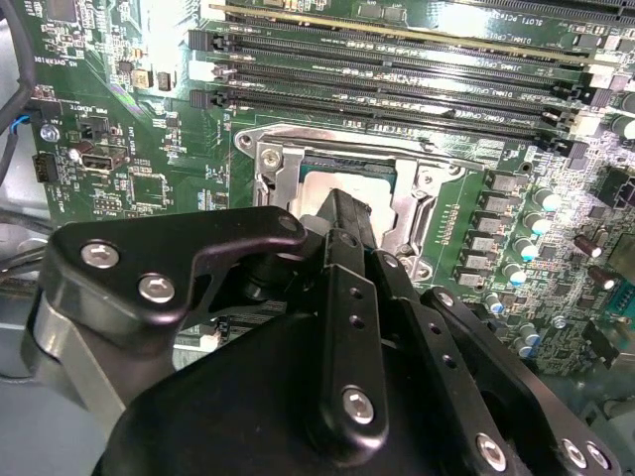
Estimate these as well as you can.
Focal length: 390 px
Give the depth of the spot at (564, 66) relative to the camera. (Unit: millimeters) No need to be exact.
It's about 155 millimetres away.
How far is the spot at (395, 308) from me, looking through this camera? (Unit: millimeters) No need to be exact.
Its depth is about 106 millimetres.
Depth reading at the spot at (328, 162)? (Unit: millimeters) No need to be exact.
175 millimetres.
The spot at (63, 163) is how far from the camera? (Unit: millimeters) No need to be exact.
Looks like 183 millimetres.
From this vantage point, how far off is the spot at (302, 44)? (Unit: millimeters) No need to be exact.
Around 154 millimetres.
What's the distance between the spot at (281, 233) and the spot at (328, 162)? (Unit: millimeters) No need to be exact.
approx 74 millimetres
